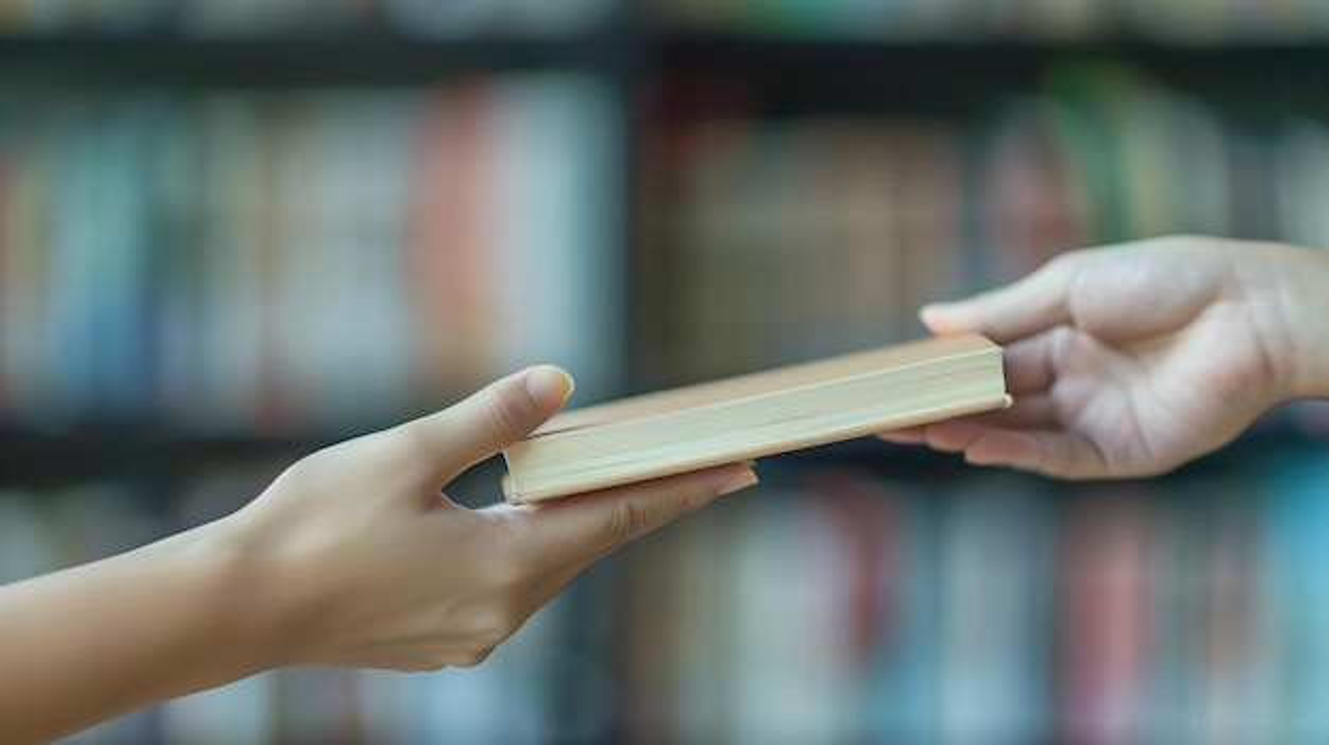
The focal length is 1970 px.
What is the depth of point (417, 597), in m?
0.693
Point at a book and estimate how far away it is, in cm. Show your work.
Pixel: (754, 417)
Opposite edges: (508, 468), (1000, 366)
Apparent span = √((1000 - 508)² + (468 - 366)²) = 502 px
Real span ≈ 17.5 cm
Distance = focal length × real span / apparent span = 1970 × 17.5 / 502 = 68.7 cm
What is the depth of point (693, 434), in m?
0.684
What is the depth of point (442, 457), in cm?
69.3
